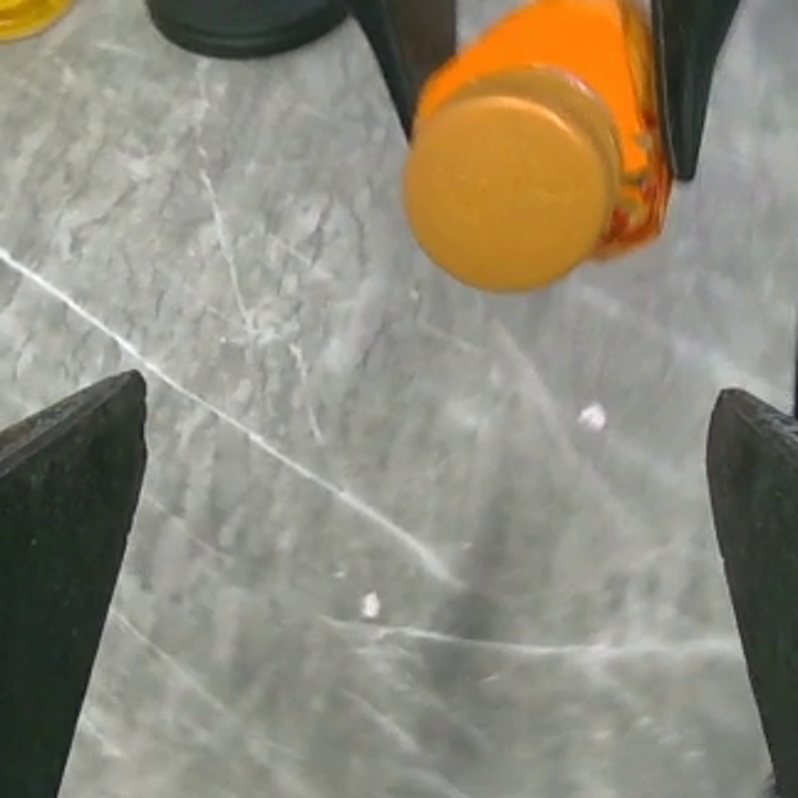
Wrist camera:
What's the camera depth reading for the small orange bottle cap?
Around 176 mm.
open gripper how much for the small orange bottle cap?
Maybe 40 mm.
